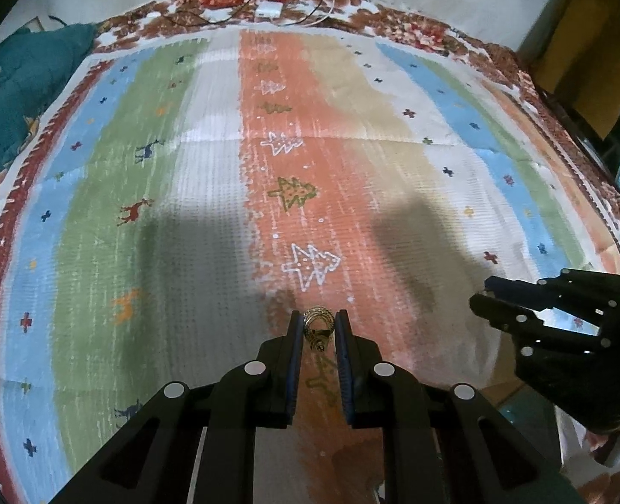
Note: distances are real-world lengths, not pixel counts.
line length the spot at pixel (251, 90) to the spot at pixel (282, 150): 13 cm
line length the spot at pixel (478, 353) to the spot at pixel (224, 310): 21 cm
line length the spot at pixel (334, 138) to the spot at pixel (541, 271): 30 cm
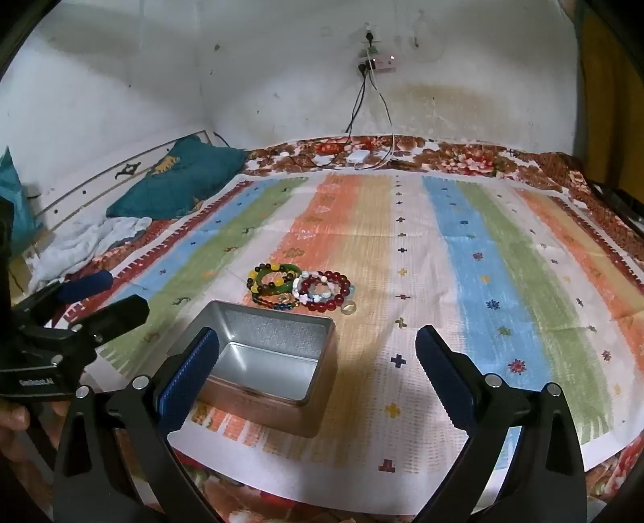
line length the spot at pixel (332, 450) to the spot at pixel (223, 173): 99 cm
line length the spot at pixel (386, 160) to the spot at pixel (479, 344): 83 cm
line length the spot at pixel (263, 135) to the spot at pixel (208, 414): 131 cm
